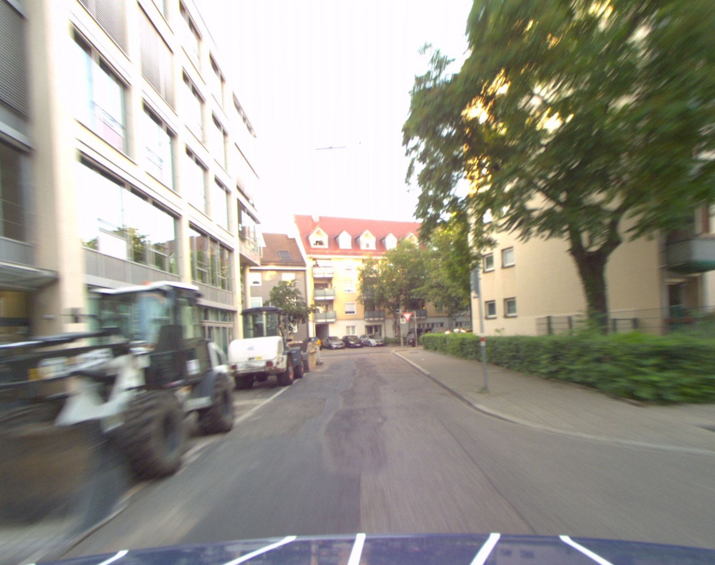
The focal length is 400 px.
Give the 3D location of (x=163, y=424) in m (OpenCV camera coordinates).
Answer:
(-2.24, 1.62, 4.41)

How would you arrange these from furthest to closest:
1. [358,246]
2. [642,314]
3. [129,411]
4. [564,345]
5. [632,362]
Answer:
[358,246] > [642,314] > [564,345] > [632,362] > [129,411]

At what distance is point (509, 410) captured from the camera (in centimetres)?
762

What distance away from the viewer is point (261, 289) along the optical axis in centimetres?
4817

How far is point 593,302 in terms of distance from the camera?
13.0 meters

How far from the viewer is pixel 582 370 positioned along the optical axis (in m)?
8.67

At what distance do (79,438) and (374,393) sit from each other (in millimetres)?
7330

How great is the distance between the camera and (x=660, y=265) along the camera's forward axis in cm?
1473

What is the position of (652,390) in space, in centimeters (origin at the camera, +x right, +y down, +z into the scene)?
(530, 194, 687)

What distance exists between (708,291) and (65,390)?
799 inches

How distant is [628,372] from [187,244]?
15.2 meters

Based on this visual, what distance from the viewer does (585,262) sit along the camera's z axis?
13.2 m

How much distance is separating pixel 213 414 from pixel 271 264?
43.9 metres

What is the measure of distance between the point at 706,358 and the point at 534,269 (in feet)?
45.6

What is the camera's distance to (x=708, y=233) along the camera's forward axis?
14.3 metres

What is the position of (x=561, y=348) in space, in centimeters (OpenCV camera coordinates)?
(499, 160, 949)

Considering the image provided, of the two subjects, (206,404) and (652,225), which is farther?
(652,225)

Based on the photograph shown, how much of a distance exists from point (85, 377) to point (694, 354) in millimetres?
9240

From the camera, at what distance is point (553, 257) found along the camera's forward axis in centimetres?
1925

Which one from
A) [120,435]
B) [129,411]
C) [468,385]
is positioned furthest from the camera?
[468,385]

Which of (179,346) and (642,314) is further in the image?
(642,314)

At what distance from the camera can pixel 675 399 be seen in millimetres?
6644

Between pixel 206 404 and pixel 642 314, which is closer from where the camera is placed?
pixel 206 404
